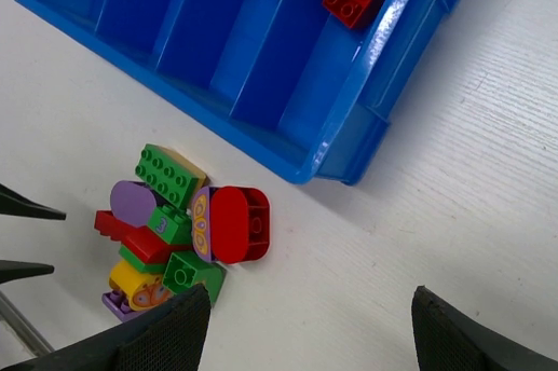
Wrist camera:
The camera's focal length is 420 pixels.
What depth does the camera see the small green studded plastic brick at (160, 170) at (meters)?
About 0.376 m.
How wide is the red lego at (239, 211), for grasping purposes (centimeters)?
About 4.8 cm.
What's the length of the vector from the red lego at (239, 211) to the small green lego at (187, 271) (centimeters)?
About 7.1 cm.
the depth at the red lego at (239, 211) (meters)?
About 0.338 m.
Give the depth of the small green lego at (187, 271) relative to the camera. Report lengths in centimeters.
About 35.7 cm.
